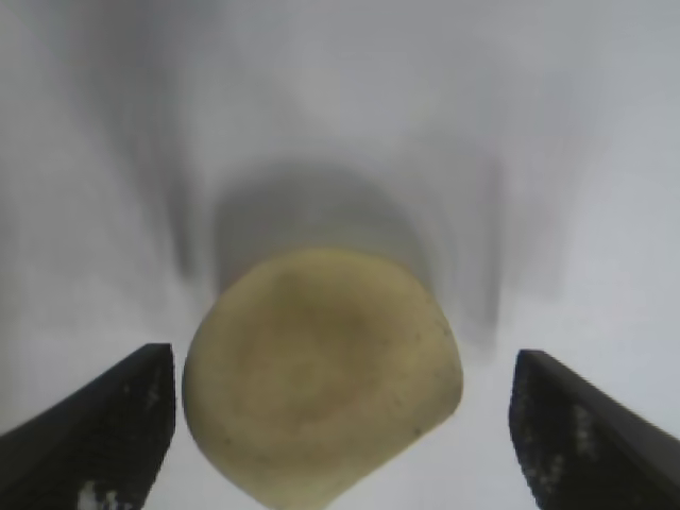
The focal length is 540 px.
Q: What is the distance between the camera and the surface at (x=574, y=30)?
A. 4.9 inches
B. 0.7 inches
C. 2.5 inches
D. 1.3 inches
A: A.
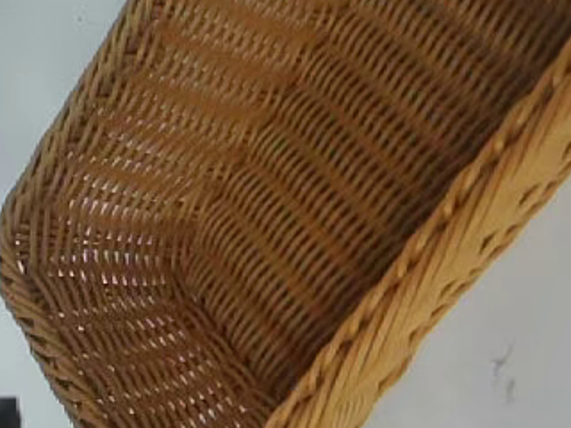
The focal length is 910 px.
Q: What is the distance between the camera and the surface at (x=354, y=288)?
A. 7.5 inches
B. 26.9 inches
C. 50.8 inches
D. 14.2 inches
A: D.
